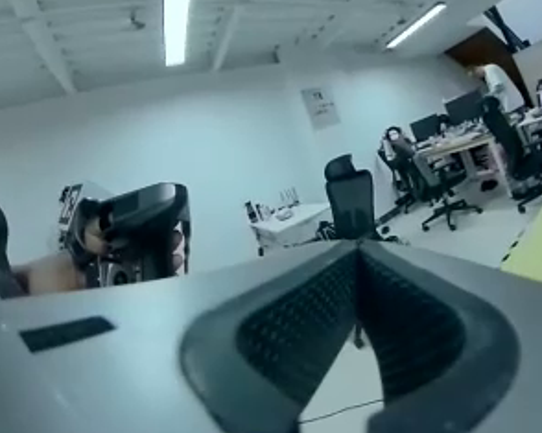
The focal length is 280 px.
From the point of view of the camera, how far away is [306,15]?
9.194 ft

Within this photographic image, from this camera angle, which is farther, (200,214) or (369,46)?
(369,46)

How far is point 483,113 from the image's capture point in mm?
1874

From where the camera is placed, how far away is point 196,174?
332.8cm

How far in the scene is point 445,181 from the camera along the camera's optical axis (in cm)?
248.3

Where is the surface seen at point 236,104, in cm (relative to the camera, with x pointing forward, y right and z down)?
(342.8, -48.1, -137.8)

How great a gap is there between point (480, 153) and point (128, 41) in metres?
5.053

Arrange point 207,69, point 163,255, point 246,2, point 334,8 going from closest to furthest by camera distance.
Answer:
point 163,255 < point 246,2 < point 334,8 < point 207,69

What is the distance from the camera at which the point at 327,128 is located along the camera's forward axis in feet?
12.109

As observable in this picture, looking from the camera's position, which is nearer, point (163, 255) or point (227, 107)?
point (163, 255)

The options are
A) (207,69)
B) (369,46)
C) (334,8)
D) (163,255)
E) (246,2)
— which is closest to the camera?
(163,255)

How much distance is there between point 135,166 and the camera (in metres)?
3.167

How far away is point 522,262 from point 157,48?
3585 millimetres

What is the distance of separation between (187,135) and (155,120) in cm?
40.8

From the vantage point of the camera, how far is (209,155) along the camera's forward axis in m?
3.352

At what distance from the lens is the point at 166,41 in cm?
205.2

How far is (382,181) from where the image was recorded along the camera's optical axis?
397.0 centimetres

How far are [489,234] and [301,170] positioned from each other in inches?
91.82

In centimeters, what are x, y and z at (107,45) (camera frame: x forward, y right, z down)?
(250.0, -181.2, -158.1)

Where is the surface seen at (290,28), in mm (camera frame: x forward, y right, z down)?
(3059, 137, -2358)

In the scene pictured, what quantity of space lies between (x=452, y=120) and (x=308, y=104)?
208.5cm

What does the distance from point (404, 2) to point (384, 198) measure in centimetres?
298.6
